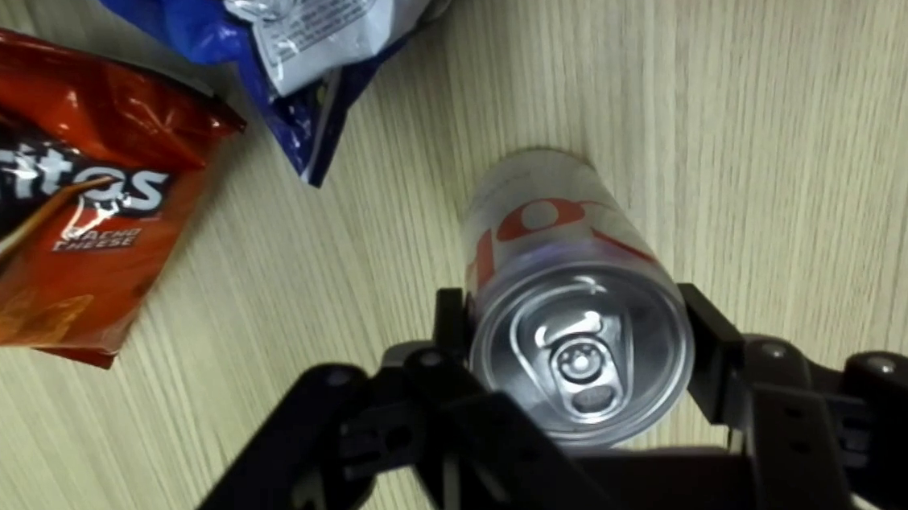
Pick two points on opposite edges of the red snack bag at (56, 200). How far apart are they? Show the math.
Physical span ~ 10.0 cm
Opposite edges: (15, 345), (97, 57)
Span in pixels = sqrt((97 - 15)**2 + (345 - 57)**2) = 299 px
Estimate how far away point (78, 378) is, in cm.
27.7
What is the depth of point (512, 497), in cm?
7.6
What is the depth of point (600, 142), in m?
0.225
